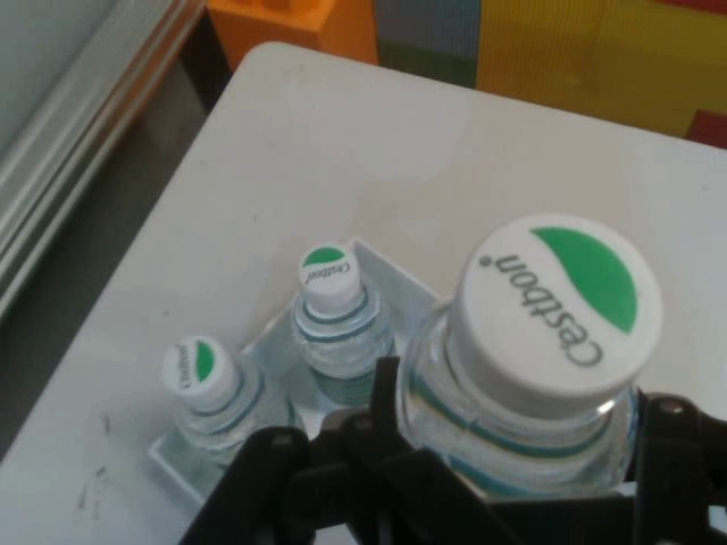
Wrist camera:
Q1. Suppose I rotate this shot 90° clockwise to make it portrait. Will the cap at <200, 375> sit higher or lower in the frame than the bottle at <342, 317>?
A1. higher

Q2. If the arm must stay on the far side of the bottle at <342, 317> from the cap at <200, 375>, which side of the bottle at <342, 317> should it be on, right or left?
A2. right

